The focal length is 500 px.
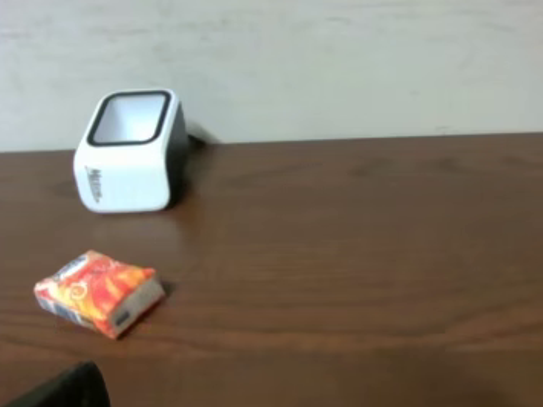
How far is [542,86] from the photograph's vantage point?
53.9cm

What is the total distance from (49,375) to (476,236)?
0.33 meters

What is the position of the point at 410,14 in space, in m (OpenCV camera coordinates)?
(0.151, -0.205, 0.525)

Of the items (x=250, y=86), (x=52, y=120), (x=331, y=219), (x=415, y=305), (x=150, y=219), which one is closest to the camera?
(x=415, y=305)

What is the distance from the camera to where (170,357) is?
1.089ft

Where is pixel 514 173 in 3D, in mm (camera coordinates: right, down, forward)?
(253, -31, 487)

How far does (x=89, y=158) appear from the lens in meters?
0.49

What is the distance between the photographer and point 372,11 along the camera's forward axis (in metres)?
0.53

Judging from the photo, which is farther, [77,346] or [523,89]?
[523,89]

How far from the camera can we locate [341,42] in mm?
551

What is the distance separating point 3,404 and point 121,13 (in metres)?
0.42

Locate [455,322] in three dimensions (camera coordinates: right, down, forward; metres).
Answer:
(0.124, 0.080, 0.320)

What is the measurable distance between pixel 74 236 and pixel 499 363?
1.242 feet

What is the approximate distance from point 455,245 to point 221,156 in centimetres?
30.7

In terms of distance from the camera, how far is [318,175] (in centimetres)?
53.3

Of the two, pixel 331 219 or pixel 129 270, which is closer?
pixel 129 270

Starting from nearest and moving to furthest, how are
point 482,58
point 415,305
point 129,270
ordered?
point 415,305, point 129,270, point 482,58

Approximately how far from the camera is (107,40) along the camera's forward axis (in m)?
0.59

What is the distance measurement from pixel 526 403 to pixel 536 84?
16.11 inches

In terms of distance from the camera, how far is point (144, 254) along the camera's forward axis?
1.447 feet

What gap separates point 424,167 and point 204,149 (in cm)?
26.9

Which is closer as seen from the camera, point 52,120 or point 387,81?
point 387,81

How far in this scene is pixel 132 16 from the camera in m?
0.57
